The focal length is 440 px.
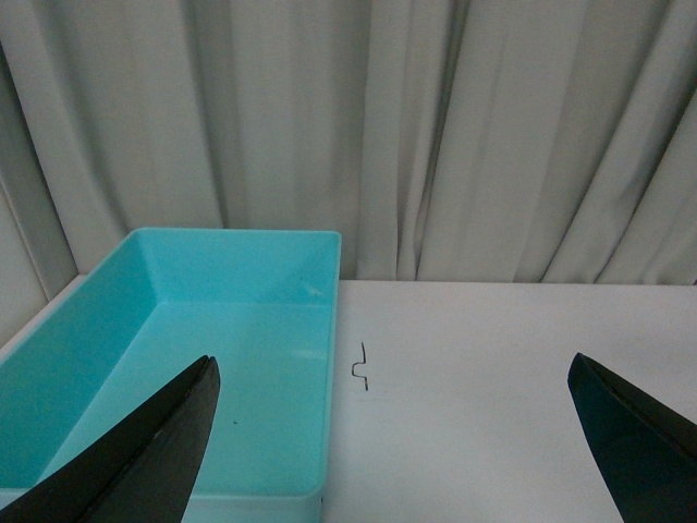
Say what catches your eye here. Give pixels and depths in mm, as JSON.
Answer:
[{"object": "empty teal plastic bin", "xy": [234, 236], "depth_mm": 507}]

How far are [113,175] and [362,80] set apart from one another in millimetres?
319

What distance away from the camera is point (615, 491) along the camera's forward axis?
0.283ft

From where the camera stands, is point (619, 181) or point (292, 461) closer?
point (292, 461)

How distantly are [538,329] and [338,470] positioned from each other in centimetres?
30.5

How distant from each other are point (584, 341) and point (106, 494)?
1.800 ft

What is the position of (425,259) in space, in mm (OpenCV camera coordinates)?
(105, -11, 593)

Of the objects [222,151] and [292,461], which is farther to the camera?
[222,151]

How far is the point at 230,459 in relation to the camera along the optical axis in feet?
1.194

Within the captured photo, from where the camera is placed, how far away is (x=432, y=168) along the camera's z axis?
52.7 cm

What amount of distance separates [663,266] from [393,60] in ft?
1.542

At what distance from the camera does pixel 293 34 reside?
43.4cm

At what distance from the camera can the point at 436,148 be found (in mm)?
514

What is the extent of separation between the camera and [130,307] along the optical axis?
19.15 inches

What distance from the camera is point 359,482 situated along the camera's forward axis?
0.354m

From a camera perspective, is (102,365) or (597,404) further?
(102,365)

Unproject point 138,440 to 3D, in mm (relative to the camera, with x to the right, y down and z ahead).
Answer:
(-34, 28, 70)

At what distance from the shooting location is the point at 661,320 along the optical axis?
0.546 meters
